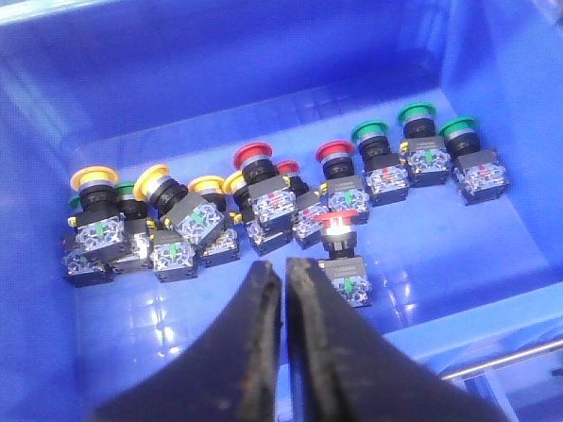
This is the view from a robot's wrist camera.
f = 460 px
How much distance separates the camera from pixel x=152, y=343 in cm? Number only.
39.4

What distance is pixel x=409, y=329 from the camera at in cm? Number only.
22.9

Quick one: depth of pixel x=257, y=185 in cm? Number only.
39.1

